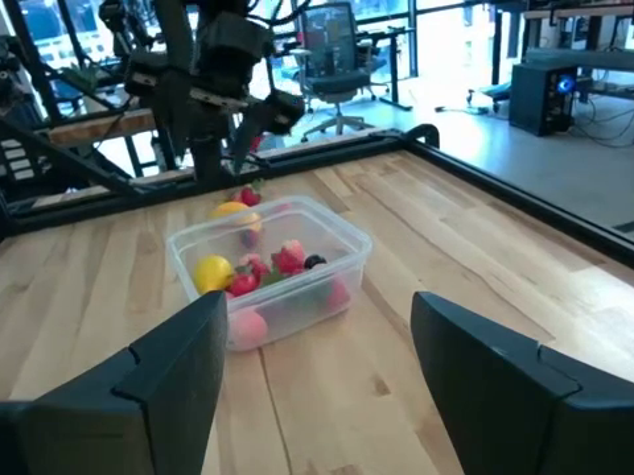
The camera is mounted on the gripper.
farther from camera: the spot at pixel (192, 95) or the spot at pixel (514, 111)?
the spot at pixel (514, 111)

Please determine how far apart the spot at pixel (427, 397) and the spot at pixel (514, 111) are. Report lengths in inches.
approximately 136.7 in

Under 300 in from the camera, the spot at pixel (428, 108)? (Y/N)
Y

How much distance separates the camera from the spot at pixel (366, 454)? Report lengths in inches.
approximately 10.9 in

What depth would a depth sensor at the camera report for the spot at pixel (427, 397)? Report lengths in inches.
approximately 12.3 in

